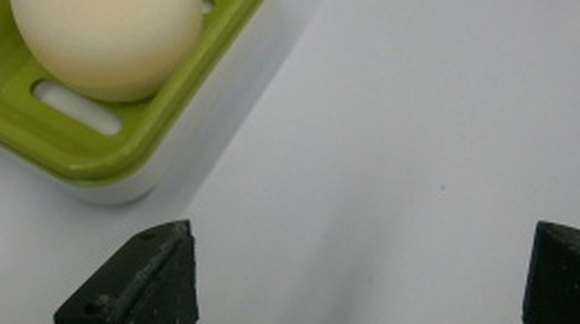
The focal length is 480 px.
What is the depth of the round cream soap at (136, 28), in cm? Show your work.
Real size ≈ 6.4 cm
Endpoints: (18, 28), (201, 28)
Size in pixels = 201 - 18 = 183 px
Distance from the camera = focal length · real size / size in pixels = 480 · 6.4 / 183 = 16.8 cm
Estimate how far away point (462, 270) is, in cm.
19.5
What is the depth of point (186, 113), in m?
0.18
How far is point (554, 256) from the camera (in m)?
0.09
